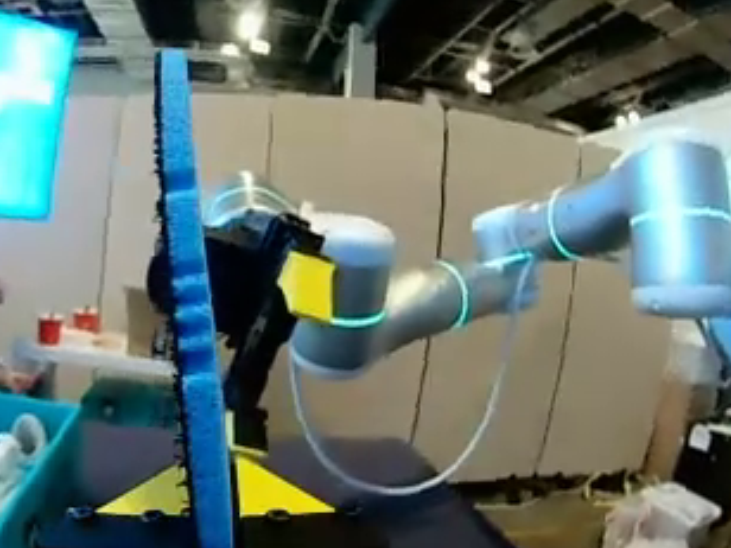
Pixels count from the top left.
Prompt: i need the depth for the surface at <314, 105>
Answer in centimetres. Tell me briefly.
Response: About 222cm.

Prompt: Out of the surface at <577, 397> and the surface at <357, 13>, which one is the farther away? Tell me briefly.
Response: The surface at <357, 13> is deeper.

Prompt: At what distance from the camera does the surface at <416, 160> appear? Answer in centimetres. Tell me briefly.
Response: About 225cm from the camera.

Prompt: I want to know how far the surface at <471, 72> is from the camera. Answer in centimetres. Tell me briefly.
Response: It's roughly 784cm from the lens.

